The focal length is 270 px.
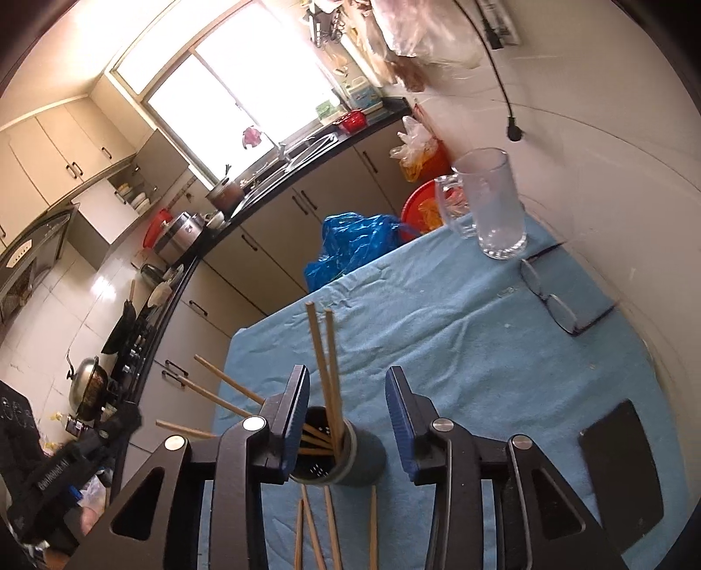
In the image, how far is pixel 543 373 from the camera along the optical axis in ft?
0.759

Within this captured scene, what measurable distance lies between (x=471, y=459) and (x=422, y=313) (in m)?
0.329

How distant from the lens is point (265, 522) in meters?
0.281

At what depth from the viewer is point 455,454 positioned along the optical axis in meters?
0.064

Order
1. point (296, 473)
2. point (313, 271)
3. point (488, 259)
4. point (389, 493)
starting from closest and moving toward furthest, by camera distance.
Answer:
point (296, 473) → point (389, 493) → point (488, 259) → point (313, 271)

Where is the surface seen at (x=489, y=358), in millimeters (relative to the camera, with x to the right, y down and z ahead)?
(170, 66, 282)

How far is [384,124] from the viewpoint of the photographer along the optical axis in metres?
1.048

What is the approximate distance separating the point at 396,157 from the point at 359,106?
620mm

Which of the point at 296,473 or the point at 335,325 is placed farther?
the point at 335,325

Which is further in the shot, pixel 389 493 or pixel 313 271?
pixel 313 271

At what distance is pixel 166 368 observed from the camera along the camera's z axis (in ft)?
3.153

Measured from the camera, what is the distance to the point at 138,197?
142.7 cm

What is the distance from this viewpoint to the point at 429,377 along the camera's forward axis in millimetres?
314

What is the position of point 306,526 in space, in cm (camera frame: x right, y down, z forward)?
(-5.0, 28.6, 25.5)

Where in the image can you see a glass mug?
(493, 206)

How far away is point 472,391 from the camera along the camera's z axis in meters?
0.271

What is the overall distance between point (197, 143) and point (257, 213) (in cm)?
92.6

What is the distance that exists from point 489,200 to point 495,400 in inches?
9.65
